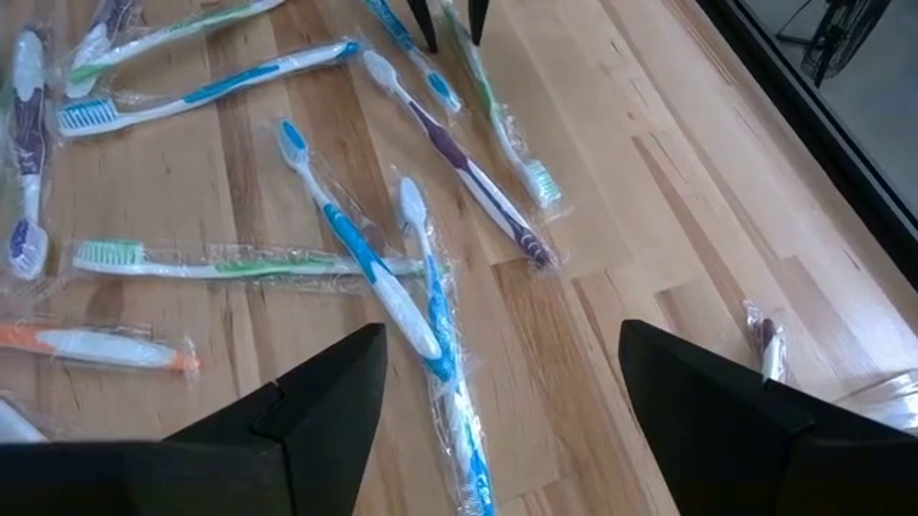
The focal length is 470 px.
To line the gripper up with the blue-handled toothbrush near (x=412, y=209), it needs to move 4.3 cm to the left.
